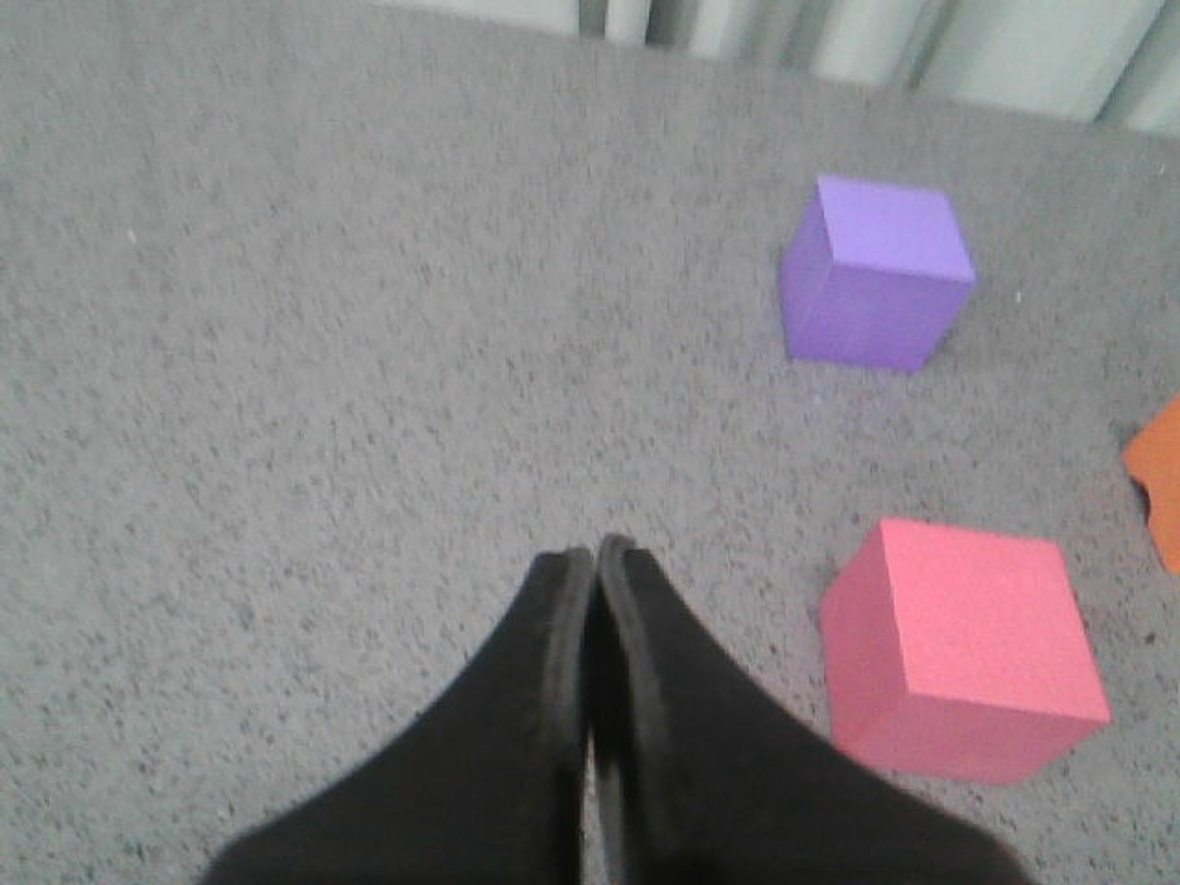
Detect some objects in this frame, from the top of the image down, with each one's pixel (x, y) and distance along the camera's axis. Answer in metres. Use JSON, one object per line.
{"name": "purple cube", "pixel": [874, 273], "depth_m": 0.376}
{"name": "pink cube", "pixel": [952, 651], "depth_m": 0.262}

